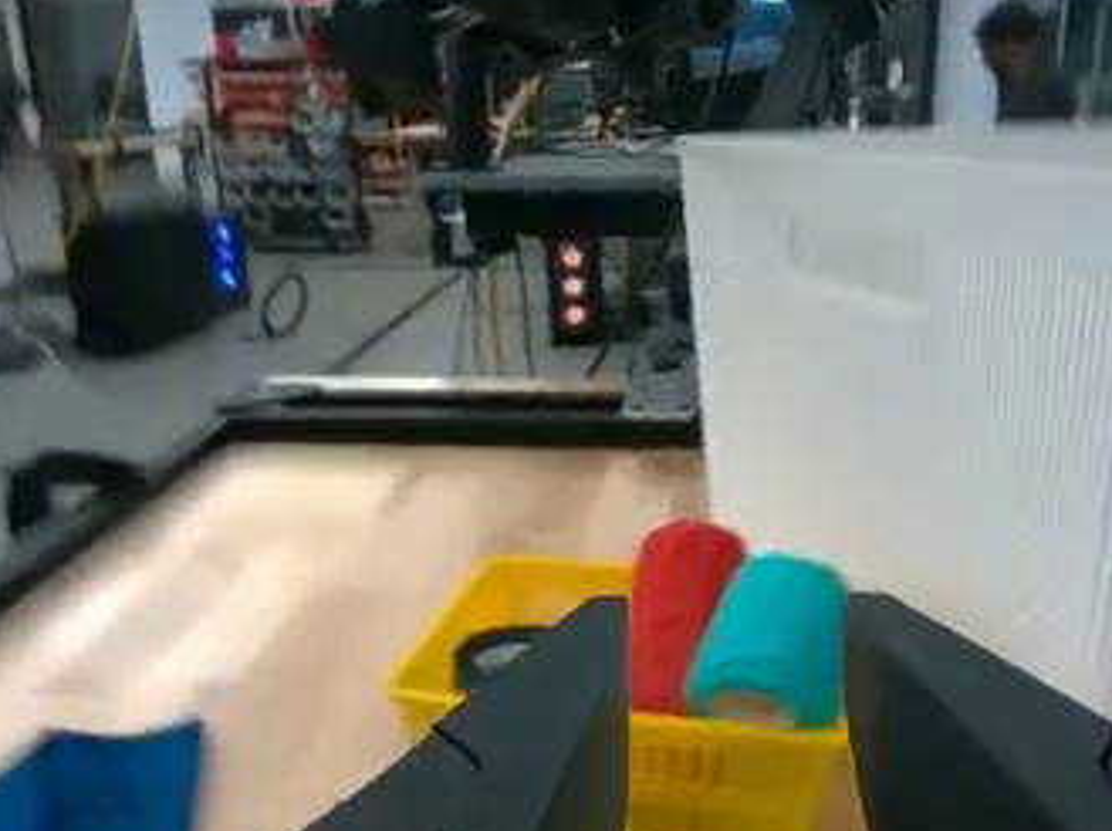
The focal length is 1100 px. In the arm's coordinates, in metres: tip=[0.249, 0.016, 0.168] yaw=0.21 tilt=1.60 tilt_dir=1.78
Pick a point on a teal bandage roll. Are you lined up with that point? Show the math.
Teal bandage roll: at (762, 680)
Going straight down, the gripper lands: below the image
Gap right in the image ≈ 0.026 m
Gap up in the image ≈ 0.197 m
Image right, in the arm's axes = (cos(yaw), sin(yaw)) = (cos(0.21), sin(0.21)) = (0.978, 0.208)
Image up, in the arm's axes = (-sin(yaw), cos(yaw)) = (-0.208, 0.978)
Move = gap right · image right + gap up · image up = 0.026 · (0.978, 0.208) + 0.197 · (-0.208, 0.978) = (-0.016, 0.198) m
New position = tip + move = (0.249, 0.016) + (-0.016, 0.198) = (0.233, 0.214) m
Distance to move = √((-0.016)² + 0.198²) = 0.199 m
Lined up (within 0.02 m)? 0.199 ≥ 0.02, so no
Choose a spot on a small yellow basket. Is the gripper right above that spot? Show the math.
Small yellow basket: at (724, 782)
Going straight down, the gripper lands: below the image
Gap right in the image ≈ 0.016 m
Gap up in the image ≈ 0.198 m
Image right, in the arm's axes = (cos(yaw), sin(yaw)) = (cos(0.21), sin(0.21)) = (0.978, 0.208)
Image up, in the arm's axes = (-sin(yaw), cos(yaw)) = (-0.208, 0.978)
Move = gap right · image right + gap up · image up = 0.016 · (0.978, 0.208) + 0.198 · (-0.208, 0.978) = (-0.026, 0.197) m
New position = tip + move = (0.249, 0.016) + (-0.026, 0.197) = (0.223, 0.213) m
Distance to move = √((-0.026)² + 0.197²) = 0.199 m
Lined up (within 0.02 m)? 0.199 ≥ 0.02, so no
